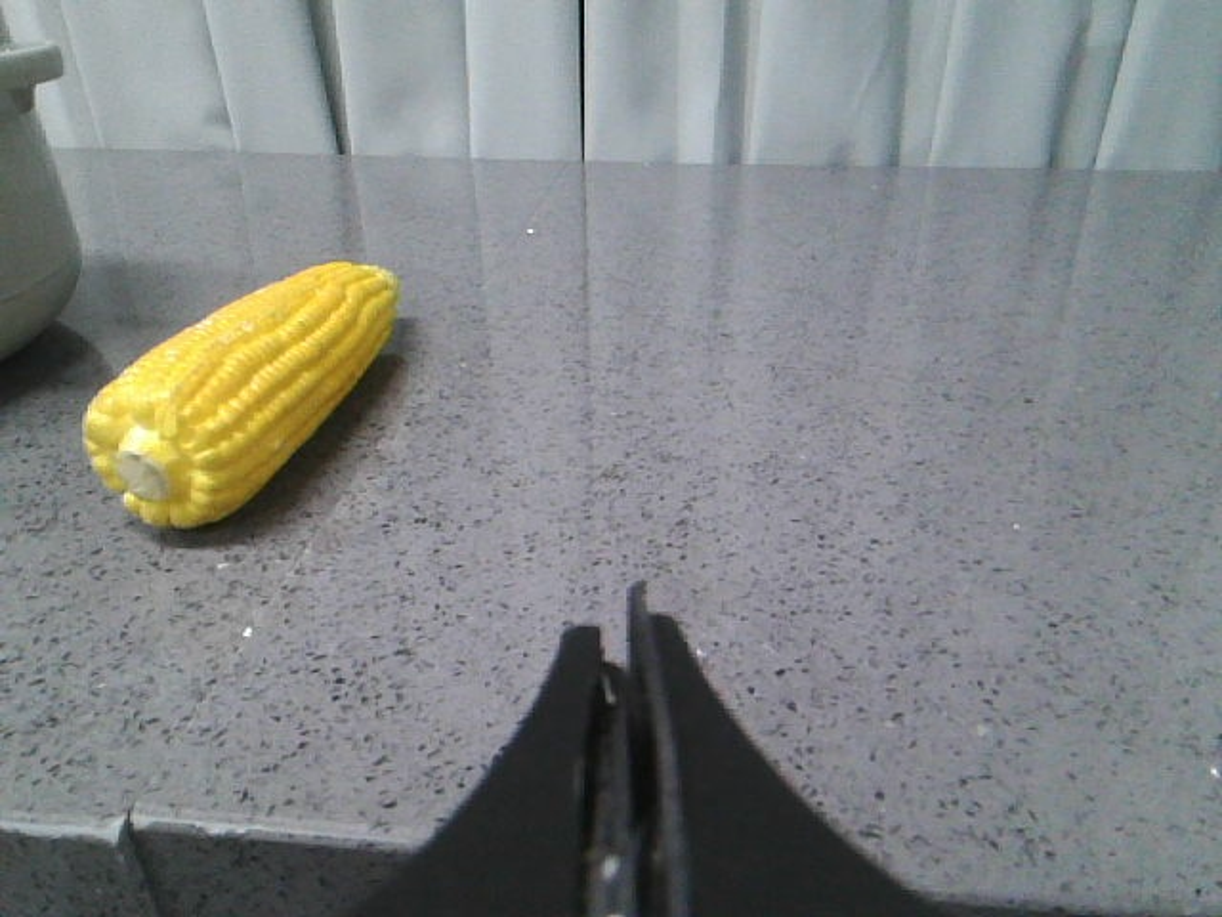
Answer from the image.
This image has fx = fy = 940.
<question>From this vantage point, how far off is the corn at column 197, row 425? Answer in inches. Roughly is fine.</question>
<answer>10 in</answer>
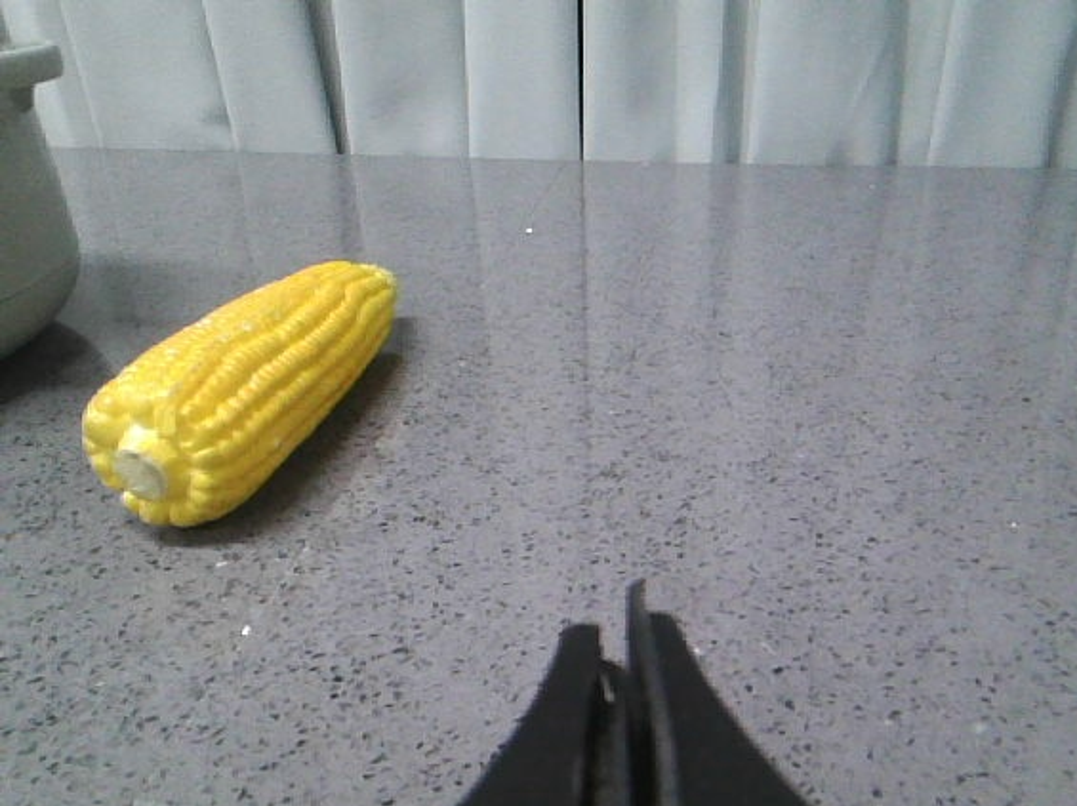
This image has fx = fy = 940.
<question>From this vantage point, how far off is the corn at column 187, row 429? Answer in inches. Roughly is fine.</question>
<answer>10 in</answer>
